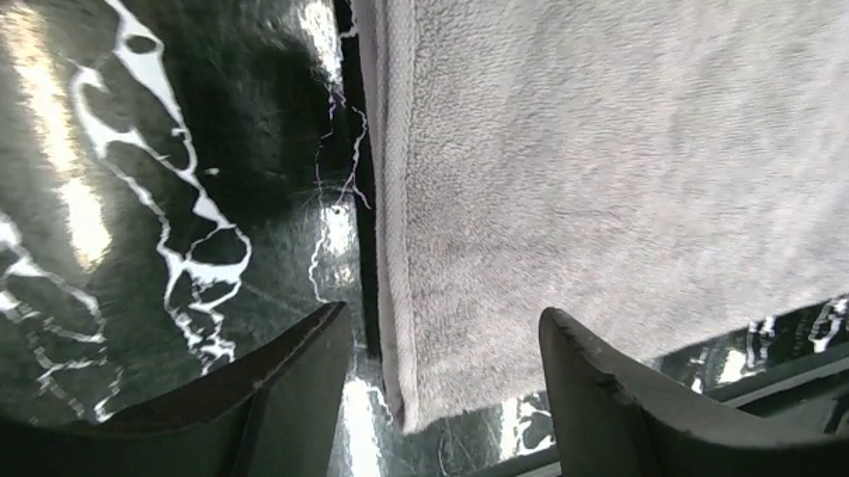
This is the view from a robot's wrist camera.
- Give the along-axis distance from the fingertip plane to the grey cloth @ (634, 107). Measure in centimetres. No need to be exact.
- about 8 cm
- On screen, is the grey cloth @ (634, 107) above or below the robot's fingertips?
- above
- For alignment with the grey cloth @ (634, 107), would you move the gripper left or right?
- right
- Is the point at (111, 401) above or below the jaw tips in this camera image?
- below
